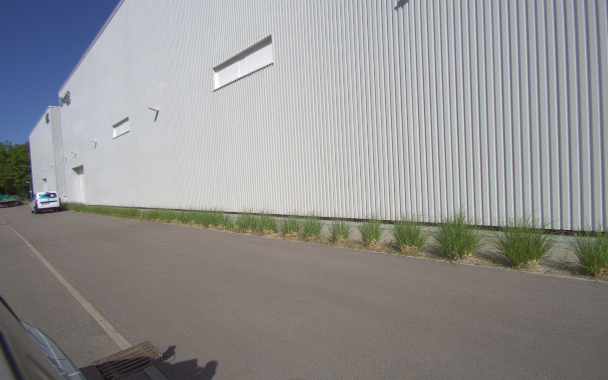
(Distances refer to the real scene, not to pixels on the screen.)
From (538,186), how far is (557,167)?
473mm

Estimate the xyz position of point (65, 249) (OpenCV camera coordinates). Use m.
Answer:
(-6.57, 1.65, 8.87)

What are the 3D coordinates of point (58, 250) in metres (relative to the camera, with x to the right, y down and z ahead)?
(-6.73, 1.66, 8.83)

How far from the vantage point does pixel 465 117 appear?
7.07 metres

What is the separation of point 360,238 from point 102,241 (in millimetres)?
7875

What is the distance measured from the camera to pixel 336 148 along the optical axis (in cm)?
965

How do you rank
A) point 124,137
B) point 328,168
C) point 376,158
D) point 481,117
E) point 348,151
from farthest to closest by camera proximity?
point 124,137, point 328,168, point 348,151, point 376,158, point 481,117

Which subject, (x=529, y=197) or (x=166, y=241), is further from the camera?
(x=166, y=241)

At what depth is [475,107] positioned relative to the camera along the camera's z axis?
6.92m

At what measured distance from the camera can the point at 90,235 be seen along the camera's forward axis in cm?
1142

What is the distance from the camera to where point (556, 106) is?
19.4ft

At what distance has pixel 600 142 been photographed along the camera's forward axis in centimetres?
555

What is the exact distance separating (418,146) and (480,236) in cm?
344

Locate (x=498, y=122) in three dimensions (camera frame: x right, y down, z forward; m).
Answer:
(4.15, -1.35, 6.56)

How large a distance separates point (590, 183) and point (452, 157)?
7.95ft

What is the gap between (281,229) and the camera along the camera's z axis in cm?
778

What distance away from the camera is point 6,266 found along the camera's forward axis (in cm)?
700

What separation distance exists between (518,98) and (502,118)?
17.0 inches

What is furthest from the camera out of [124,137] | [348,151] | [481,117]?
[124,137]

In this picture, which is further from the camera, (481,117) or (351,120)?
(351,120)

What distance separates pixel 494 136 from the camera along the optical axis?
21.9 feet

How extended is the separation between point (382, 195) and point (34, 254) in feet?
31.3
